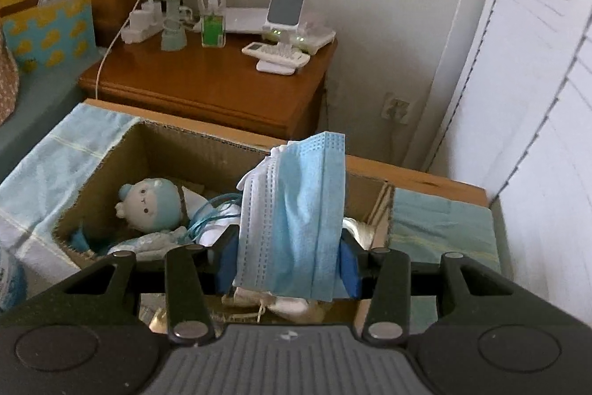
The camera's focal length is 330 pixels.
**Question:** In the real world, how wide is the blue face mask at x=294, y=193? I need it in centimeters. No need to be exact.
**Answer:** 4 cm

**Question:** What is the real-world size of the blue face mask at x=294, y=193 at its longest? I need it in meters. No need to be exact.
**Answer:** 0.07 m

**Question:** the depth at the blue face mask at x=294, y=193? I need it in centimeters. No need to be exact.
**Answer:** 14 cm

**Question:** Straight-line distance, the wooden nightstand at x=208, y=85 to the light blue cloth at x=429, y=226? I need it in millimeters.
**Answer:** 439 mm

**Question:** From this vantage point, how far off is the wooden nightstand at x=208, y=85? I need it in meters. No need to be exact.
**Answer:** 0.57 m

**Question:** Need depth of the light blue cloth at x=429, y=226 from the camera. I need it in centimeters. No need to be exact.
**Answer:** 30 cm

